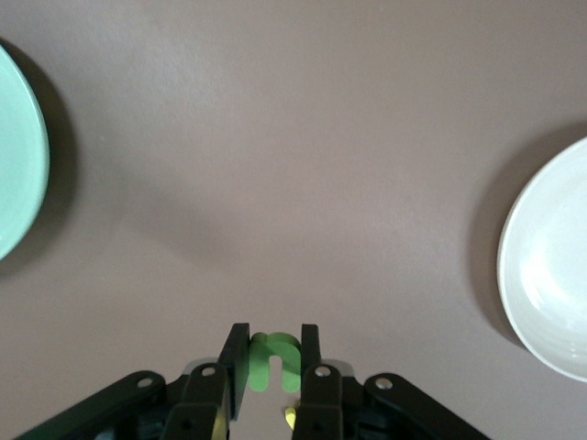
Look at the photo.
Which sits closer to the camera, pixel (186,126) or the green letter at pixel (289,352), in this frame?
green letter at pixel (289,352)
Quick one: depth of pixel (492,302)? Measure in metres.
0.290
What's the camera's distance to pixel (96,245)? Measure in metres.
0.274
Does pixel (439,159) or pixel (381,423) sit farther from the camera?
pixel (439,159)
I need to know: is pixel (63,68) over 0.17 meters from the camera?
Yes.
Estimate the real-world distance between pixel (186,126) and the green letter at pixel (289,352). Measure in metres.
0.191
